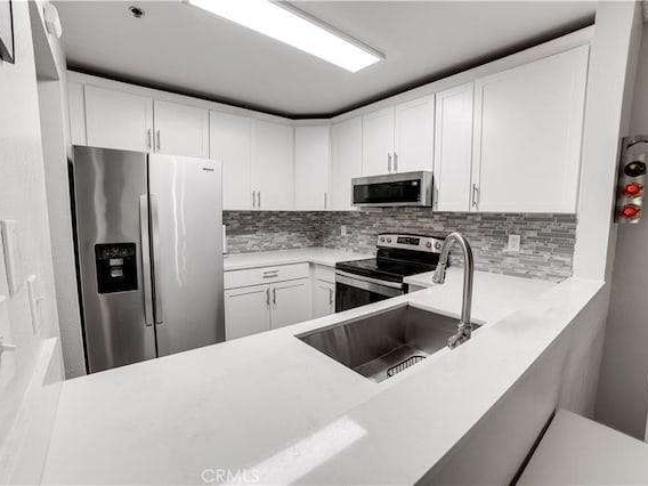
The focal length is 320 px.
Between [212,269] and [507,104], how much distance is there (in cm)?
225

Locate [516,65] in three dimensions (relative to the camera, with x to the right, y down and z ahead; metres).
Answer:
(1.19, -1.09, 1.95)

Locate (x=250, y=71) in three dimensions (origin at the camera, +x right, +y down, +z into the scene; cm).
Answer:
(-54, -125, 231)

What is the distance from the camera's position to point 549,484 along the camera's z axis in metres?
0.90

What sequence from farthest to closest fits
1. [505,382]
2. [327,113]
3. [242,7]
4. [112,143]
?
[327,113]
[112,143]
[242,7]
[505,382]

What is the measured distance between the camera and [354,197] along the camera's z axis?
296 centimetres

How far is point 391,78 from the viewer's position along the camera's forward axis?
2473 millimetres

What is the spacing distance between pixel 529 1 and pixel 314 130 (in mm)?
2065

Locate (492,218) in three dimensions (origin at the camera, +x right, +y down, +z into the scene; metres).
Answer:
(1.27, -0.18, 2.39)

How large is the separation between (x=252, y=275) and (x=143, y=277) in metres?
0.95

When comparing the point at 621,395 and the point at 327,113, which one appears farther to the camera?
the point at 327,113

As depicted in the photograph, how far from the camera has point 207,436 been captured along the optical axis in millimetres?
681

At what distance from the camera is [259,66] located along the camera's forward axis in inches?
88.1

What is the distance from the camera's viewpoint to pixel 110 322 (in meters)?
1.89

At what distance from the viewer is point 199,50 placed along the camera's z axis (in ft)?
6.60

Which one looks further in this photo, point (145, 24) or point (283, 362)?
point (145, 24)

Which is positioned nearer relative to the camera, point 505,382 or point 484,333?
point 505,382

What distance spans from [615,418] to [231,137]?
11.3 feet

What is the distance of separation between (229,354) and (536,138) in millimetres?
2060

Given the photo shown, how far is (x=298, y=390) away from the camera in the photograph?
0.85 m

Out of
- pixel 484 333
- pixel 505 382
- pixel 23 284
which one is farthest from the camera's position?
pixel 484 333

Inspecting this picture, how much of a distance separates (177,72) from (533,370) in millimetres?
2738

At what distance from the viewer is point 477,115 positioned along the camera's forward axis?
2.15 m
